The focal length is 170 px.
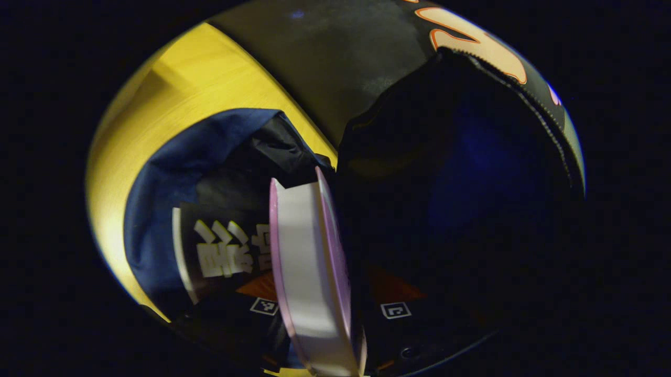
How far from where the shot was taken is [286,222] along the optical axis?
0.281 ft

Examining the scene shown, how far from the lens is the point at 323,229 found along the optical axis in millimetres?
79

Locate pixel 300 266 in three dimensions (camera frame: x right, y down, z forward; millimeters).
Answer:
(-17, 41, 71)

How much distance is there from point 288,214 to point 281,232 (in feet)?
0.039

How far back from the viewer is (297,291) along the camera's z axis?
6.4 centimetres

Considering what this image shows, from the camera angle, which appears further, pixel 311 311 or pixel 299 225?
pixel 299 225

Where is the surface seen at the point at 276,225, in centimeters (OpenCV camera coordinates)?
(-3.3, 2.1, 8.4)

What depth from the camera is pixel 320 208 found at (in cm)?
8.6

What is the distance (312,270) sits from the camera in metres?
0.069

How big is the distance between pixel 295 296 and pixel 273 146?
146mm

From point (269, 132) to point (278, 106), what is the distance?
20.0 centimetres

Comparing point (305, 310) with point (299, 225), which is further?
point (299, 225)

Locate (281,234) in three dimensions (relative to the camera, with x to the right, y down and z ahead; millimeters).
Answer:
(-29, 26, 83)

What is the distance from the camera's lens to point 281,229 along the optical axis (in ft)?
0.276

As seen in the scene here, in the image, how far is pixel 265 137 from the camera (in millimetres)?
137

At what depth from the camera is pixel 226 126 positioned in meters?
0.096

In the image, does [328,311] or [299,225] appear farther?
[299,225]

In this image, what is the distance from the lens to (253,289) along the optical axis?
0.074 m

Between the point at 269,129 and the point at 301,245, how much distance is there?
0.115 metres

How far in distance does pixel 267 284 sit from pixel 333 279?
1.96 inches

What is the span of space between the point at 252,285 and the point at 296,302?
3.8 cm
